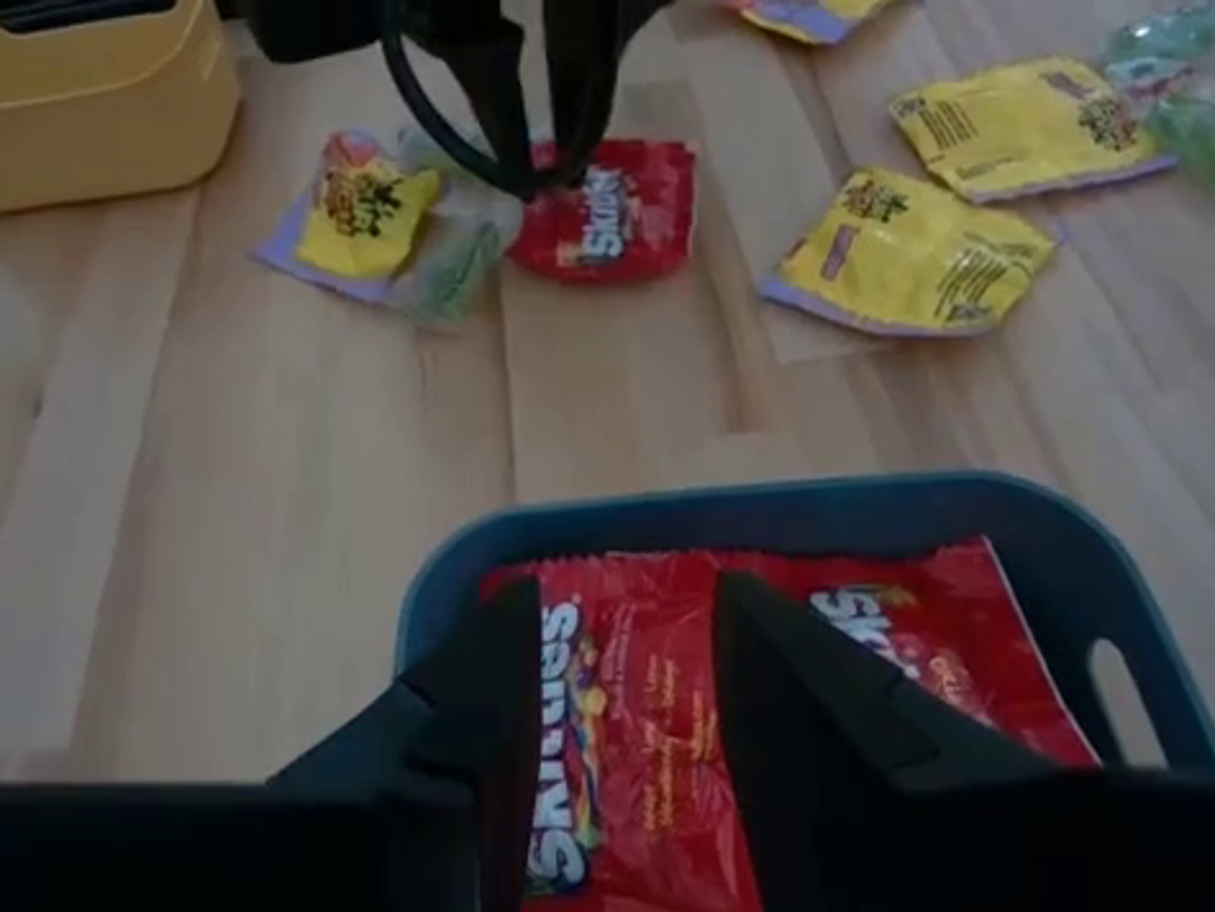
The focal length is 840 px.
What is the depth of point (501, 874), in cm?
7.3
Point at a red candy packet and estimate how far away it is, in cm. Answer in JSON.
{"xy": [608, 229], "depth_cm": 31.6}
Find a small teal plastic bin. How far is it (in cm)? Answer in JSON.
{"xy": [883, 516], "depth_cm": 19.5}
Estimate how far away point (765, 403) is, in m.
0.277
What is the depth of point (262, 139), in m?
0.401
